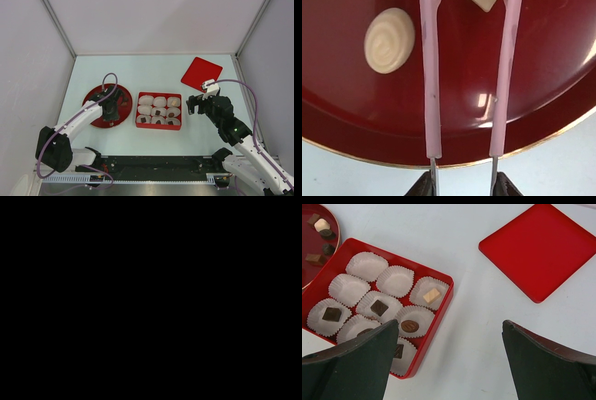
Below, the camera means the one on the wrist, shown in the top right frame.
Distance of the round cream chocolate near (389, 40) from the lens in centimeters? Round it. ~17 centimetres
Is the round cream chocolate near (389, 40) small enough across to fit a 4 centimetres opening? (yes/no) yes
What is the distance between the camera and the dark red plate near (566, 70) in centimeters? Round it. ~19 centimetres
